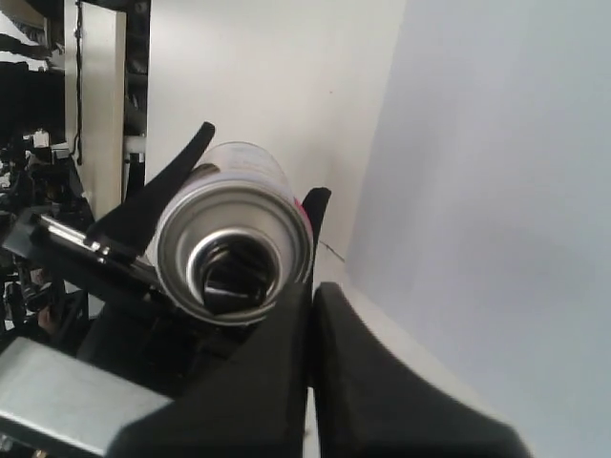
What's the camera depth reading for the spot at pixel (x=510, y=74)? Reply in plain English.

The camera depth at the spot at pixel (x=510, y=74) is 23.8 cm.

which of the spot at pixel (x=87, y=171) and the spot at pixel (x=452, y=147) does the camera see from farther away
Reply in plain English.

Out of the spot at pixel (x=87, y=171) and the spot at pixel (x=452, y=147), the one further from the camera is the spot at pixel (x=87, y=171).

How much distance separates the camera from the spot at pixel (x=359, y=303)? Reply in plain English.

The depth of the spot at pixel (x=359, y=303) is 35.3 cm.

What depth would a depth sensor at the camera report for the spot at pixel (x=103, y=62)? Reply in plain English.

The spot at pixel (x=103, y=62) has a depth from the camera of 147.0 cm.

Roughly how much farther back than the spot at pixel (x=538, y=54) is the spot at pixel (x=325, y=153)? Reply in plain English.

The spot at pixel (x=325, y=153) is farther from the camera than the spot at pixel (x=538, y=54) by 16.0 cm.

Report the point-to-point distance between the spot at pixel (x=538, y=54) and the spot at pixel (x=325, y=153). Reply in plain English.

The Euclidean distance from the spot at pixel (x=538, y=54) to the spot at pixel (x=325, y=153) measures 18.7 cm.

